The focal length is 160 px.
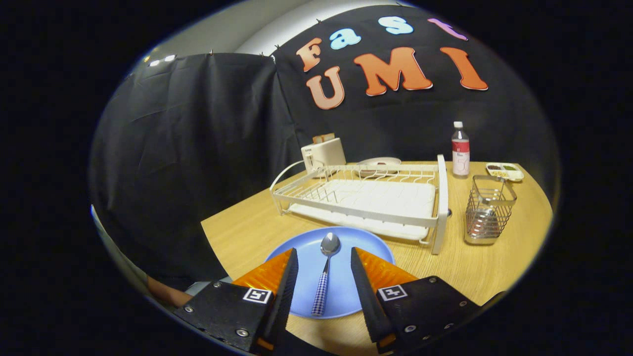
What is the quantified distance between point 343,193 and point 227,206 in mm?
740

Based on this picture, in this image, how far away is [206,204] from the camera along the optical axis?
0.746m

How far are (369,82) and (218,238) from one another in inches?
38.03

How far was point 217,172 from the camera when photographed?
2.593 ft

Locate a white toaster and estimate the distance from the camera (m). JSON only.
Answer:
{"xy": [324, 153], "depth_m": 0.649}

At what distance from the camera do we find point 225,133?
31.18 inches

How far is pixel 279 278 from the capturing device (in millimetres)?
89

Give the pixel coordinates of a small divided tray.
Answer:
(504, 171)

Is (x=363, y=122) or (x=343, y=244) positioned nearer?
(x=343, y=244)

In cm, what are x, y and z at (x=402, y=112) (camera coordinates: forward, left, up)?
(60.5, -36.9, 37.7)

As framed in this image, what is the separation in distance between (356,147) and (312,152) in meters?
0.339

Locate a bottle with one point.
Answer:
(460, 150)

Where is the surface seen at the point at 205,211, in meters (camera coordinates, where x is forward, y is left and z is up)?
(0.744, 0.662, -0.180)

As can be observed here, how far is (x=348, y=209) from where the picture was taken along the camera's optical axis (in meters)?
0.260

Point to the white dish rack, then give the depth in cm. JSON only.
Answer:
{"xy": [368, 200], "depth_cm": 39.4}

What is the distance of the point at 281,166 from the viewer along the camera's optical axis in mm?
1101

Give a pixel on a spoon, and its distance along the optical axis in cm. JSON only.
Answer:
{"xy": [325, 274], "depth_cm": 19.7}

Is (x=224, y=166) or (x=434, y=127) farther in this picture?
(x=224, y=166)

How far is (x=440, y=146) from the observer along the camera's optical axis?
0.558 meters

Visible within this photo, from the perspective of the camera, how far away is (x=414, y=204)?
0.311m

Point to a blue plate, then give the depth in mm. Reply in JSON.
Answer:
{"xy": [346, 277], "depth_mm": 193}

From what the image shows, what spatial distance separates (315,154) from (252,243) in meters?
0.450
